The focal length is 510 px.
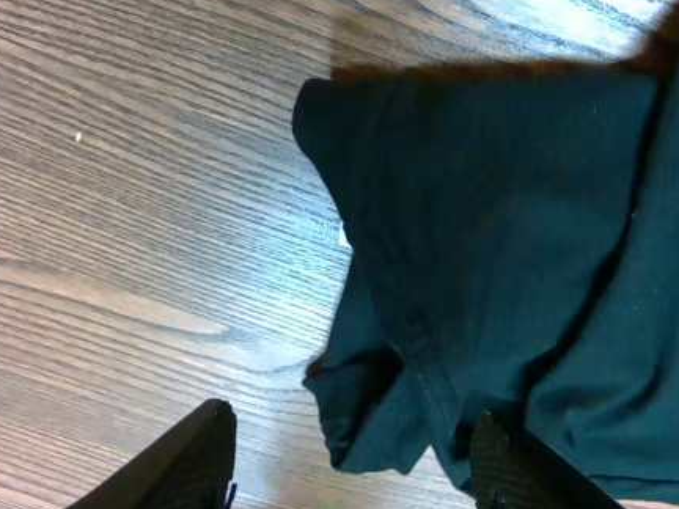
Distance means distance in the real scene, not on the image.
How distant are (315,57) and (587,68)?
0.082 meters

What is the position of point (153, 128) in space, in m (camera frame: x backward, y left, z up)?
(-0.182, 0.066, 0.045)

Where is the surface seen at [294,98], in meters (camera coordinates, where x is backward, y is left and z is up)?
(-0.168, 0.015, 0.052)

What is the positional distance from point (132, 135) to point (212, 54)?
1.77 inches

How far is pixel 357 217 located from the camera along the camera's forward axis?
183 millimetres

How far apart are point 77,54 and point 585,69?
0.164m

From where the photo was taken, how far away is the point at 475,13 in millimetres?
145

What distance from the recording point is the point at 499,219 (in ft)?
0.558

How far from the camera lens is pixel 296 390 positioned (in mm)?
241

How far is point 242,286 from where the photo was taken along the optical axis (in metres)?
0.213

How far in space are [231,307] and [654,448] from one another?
0.605ft

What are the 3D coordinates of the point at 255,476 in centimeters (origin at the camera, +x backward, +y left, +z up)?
(-28.2, 4.6, -12.2)

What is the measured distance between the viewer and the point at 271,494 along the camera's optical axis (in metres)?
0.289

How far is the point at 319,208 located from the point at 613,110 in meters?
0.101

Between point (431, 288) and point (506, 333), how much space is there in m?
0.033

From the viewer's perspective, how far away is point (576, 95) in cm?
15.0

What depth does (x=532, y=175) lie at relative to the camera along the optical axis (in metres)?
0.162

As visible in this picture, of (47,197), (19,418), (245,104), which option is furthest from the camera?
(19,418)

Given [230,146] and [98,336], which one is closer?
[230,146]

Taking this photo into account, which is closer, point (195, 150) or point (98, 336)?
point (195, 150)

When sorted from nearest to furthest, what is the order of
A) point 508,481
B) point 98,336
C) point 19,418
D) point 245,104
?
point 508,481, point 245,104, point 98,336, point 19,418

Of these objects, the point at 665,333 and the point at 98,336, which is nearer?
the point at 665,333

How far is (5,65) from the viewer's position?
0.179 meters
